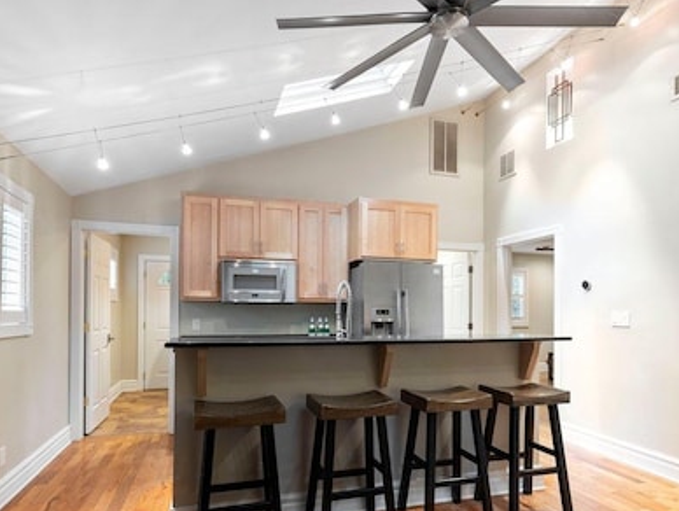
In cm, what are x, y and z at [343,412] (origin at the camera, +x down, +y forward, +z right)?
(81, 236, 2)

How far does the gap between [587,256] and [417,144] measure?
2413 mm

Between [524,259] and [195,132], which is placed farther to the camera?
[524,259]

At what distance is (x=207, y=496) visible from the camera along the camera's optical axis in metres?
2.13

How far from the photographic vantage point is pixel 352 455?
2.76 metres

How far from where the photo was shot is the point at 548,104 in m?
4.99

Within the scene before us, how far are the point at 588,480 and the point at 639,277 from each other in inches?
64.4

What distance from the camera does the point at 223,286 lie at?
4598 mm

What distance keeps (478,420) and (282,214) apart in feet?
9.91

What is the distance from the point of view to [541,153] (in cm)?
501

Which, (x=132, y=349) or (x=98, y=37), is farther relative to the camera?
(x=132, y=349)

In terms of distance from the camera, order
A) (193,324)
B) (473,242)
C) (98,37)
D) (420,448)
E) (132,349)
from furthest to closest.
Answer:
(132,349), (473,242), (193,324), (420,448), (98,37)

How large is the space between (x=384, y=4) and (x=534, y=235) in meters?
2.97

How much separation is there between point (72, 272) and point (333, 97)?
2851 millimetres

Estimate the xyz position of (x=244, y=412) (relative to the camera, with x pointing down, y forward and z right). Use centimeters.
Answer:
(76, 224, -46)

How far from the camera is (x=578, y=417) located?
4.24m

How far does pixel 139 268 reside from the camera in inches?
276

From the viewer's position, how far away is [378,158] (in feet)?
18.6

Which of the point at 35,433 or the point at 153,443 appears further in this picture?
the point at 153,443

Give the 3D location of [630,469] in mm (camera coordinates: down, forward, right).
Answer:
(1694, 3547, 2296)

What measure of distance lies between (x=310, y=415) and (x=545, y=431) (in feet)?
9.58

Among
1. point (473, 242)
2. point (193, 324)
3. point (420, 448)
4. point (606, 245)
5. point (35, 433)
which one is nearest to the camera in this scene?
point (420, 448)

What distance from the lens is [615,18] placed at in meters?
2.28
